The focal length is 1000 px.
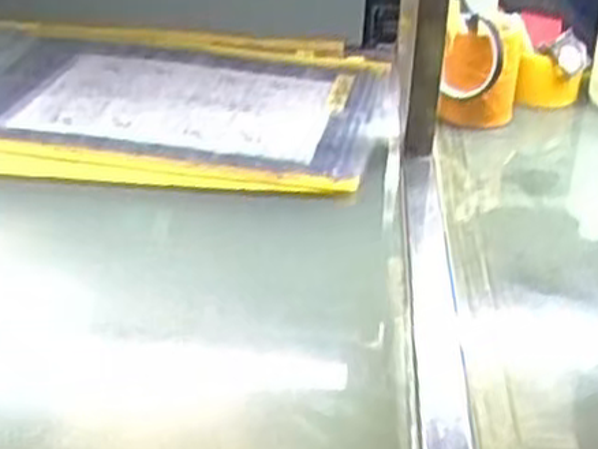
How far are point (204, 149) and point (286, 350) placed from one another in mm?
349

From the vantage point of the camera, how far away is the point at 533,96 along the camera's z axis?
44.81 inches

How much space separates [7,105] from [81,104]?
14.8 cm

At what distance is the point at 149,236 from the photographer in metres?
1.010

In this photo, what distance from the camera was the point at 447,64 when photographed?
1.024m

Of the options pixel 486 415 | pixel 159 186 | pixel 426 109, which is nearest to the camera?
pixel 486 415

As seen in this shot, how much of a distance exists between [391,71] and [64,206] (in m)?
0.474

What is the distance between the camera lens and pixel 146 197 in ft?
3.114

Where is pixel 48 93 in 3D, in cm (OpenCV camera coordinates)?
(-27.1, -14.2, 110.1)

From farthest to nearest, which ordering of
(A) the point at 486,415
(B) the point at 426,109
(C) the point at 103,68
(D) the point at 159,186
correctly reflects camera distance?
(C) the point at 103,68 → (B) the point at 426,109 → (D) the point at 159,186 → (A) the point at 486,415

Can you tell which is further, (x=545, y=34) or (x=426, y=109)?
(x=545, y=34)

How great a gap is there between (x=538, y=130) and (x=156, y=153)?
1.479 feet

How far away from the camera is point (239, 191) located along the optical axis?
94.0 centimetres

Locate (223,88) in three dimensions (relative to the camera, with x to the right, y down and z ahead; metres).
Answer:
(-0.087, -0.157, 1.157)

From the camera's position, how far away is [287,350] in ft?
4.100

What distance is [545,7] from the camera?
3.886 ft

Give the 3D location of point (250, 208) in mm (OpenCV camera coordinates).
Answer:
(-50, -17, 1041)

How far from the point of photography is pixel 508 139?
1.126 m

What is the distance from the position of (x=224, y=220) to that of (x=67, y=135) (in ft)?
0.572

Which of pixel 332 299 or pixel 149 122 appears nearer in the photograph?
pixel 149 122

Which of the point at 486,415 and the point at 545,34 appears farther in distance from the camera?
the point at 545,34

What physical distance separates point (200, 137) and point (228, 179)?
9.3 cm

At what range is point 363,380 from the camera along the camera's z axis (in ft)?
4.223
